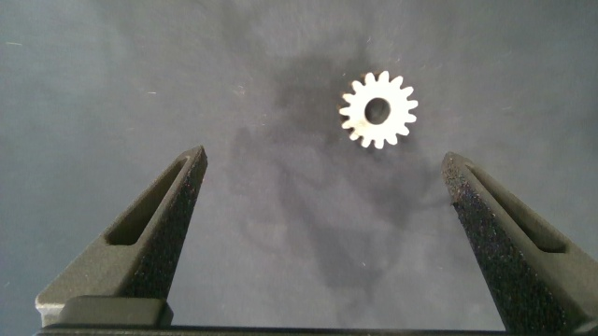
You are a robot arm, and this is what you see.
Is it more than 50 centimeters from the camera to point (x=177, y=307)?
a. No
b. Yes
a. No
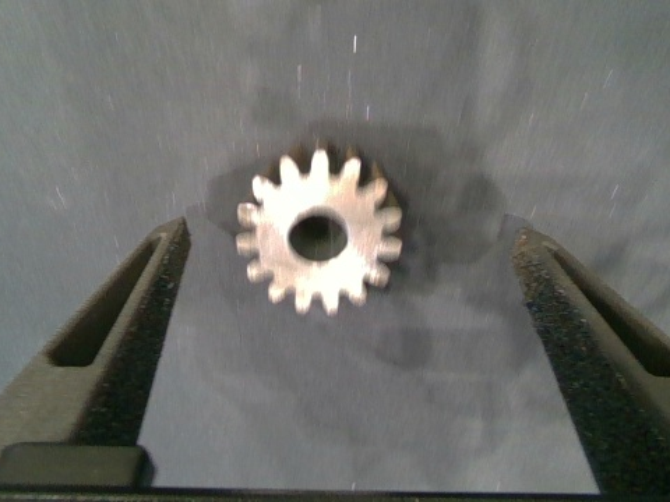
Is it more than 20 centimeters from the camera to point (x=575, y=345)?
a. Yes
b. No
b. No
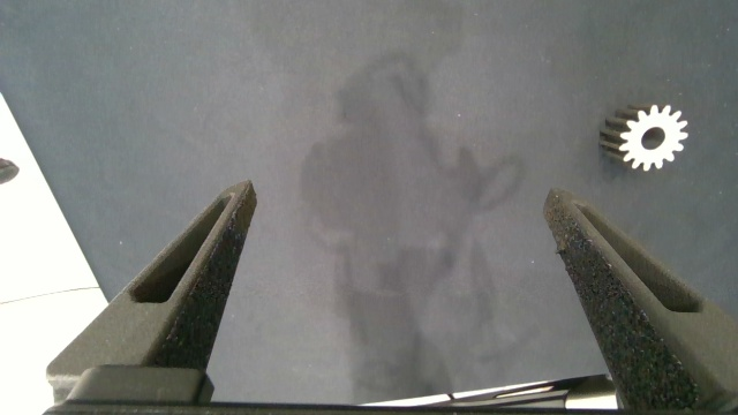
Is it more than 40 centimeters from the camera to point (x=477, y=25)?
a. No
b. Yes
a. No
